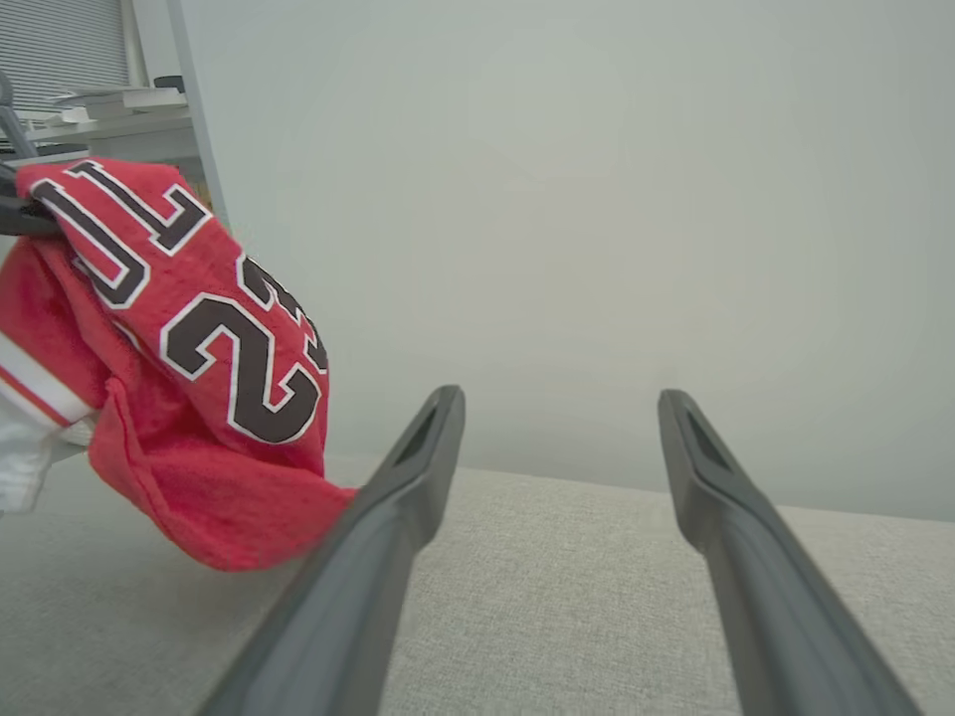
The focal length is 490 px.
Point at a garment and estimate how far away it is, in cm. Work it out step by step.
Pixel: (198, 378)
Opposite edges: (128, 162), (131, 502)
Size in the image = √((131 - 128)² + (502 - 162)²) = 340 px
Actual size ≈ 15.6 cm
Distance = focal length · actual size / size in the image = 490 · 15.6 / 340 = 22.5 cm
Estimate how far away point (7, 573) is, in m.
0.333
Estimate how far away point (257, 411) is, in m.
0.244
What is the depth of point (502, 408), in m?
0.682
